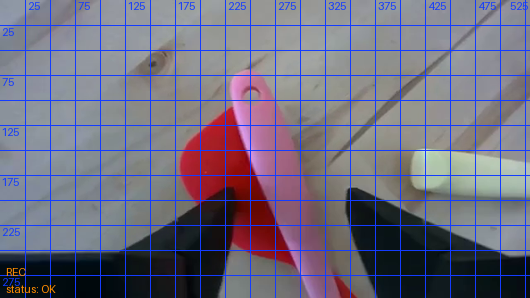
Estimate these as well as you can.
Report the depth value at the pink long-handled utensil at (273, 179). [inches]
The depth at the pink long-handled utensil at (273, 179) is 3.6 inches.
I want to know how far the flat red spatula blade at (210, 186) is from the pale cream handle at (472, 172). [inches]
The distance from the flat red spatula blade at (210, 186) to the pale cream handle at (472, 172) is 4.3 inches.
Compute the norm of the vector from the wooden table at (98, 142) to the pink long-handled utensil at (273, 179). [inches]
As the crow flies, the wooden table at (98, 142) to the pink long-handled utensil at (273, 179) is 2.9 inches.
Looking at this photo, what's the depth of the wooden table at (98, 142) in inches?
Relative to the camera, the wooden table at (98, 142) sits at a depth of 4.3 inches.
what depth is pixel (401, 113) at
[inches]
Measured from the camera, pixel (401, 113) is 4.8 inches away.
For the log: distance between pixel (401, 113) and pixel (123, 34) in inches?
The distance of pixel (401, 113) from pixel (123, 34) is about 4.9 inches.
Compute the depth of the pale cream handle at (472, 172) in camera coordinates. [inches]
The picture puts the pale cream handle at (472, 172) at a depth of 4.5 inches.
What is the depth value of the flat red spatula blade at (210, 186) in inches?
The flat red spatula blade at (210, 186) has a depth from the camera of 4.0 inches.
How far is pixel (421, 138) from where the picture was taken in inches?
Judging by eye, pixel (421, 138) is 4.9 inches from the camera.
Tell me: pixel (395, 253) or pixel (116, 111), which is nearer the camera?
Depth-wise, of pixel (395, 253) and pixel (116, 111), the nearer is pixel (395, 253).
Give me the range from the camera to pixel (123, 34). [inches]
The depth of pixel (123, 34) is 4.3 inches.
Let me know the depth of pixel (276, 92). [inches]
Pixel (276, 92) is at a depth of 4.6 inches.
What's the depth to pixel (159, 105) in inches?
Measured from the camera, pixel (159, 105) is 4.4 inches away.
